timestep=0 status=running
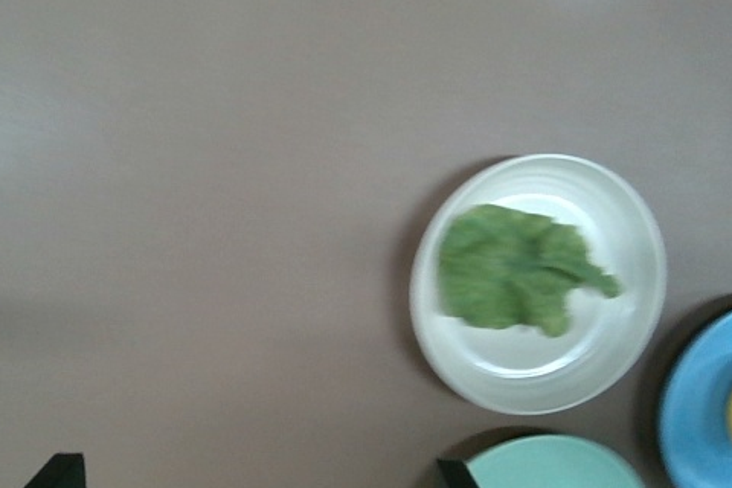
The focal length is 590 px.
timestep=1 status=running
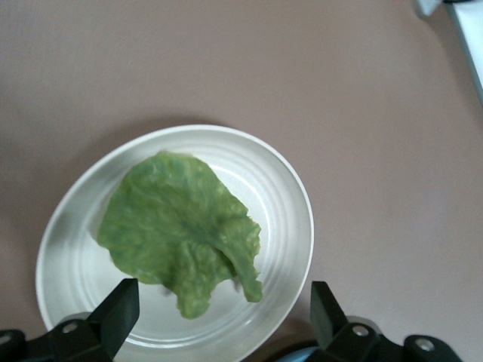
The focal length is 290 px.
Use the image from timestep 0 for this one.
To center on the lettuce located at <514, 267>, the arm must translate right.
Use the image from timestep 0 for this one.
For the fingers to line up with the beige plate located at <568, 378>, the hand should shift 0.222 metres to the right.
